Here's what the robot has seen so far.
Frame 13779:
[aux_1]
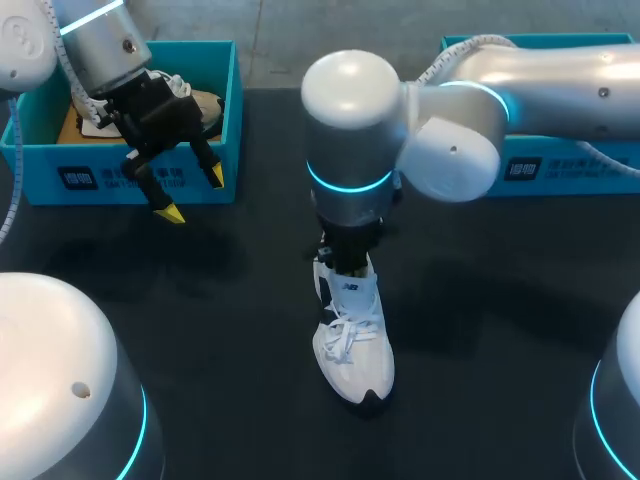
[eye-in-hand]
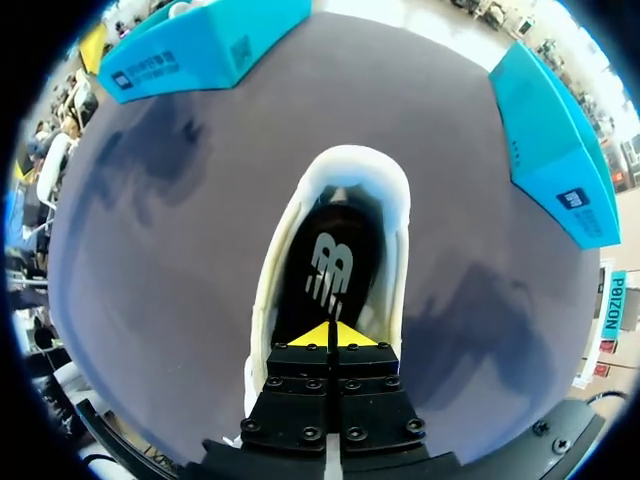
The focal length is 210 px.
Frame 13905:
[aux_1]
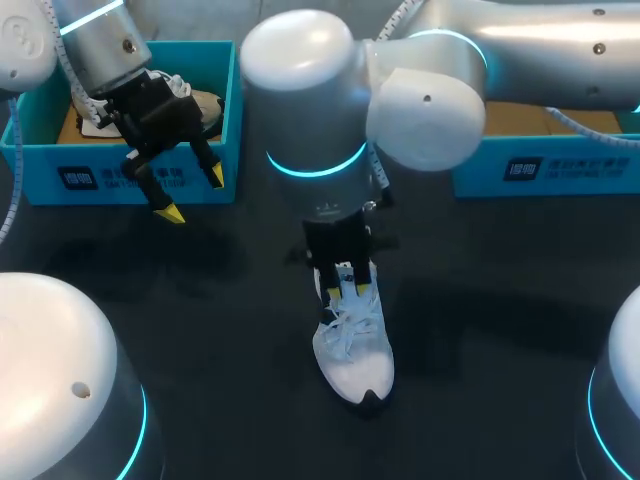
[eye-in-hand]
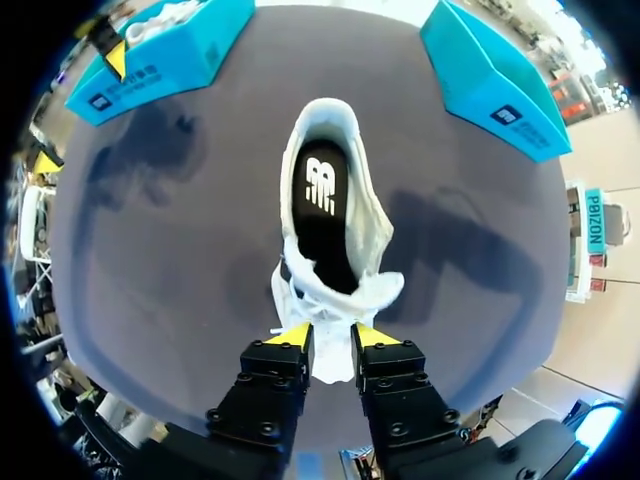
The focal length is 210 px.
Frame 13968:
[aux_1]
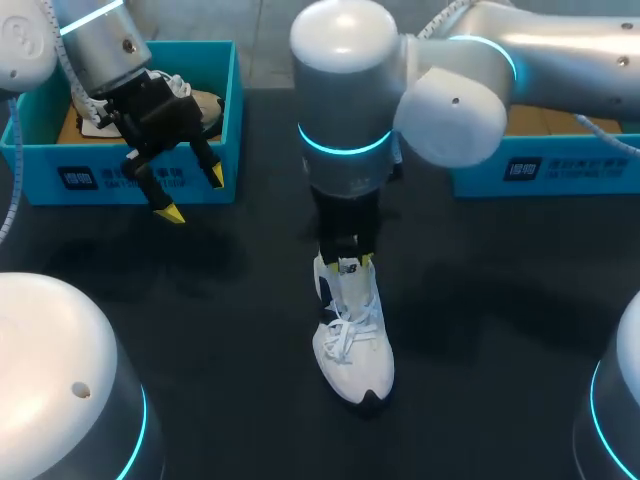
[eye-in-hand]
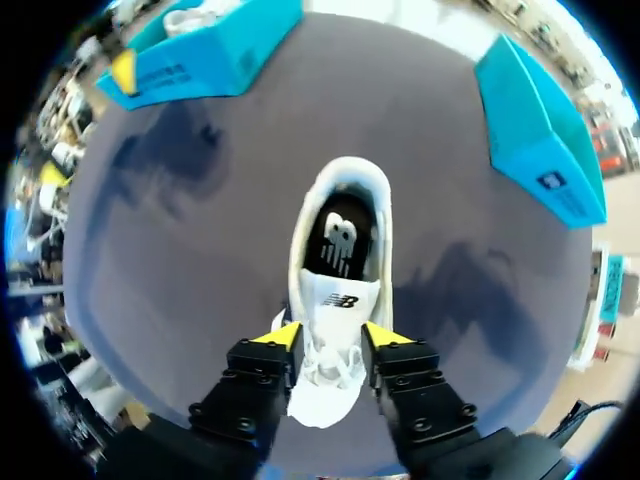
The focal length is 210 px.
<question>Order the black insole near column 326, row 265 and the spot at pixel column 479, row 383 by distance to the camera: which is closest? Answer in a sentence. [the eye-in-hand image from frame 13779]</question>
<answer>Checking the black insole near column 326, row 265 against the spot at pixel column 479, row 383, the one with less depth is the black insole near column 326, row 265.</answer>
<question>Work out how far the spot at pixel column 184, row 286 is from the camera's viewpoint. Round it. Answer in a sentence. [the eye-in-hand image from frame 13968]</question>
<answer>The distance between the lens and the spot at pixel column 184, row 286 is 23 centimeters.</answer>
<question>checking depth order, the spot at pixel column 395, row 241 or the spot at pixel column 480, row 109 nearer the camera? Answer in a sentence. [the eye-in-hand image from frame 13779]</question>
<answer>Comparing the spot at pixel column 395, row 241 and the spot at pixel column 480, row 109, the smaller distance from the camera belongs to the spot at pixel column 395, row 241.</answer>
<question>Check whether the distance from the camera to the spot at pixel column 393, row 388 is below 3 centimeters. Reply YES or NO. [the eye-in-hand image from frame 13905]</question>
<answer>NO.</answer>
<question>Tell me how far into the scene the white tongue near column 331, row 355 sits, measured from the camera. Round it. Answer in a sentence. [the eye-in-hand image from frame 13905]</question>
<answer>The white tongue near column 331, row 355 has a depth from the camera of 17 centimeters.</answer>
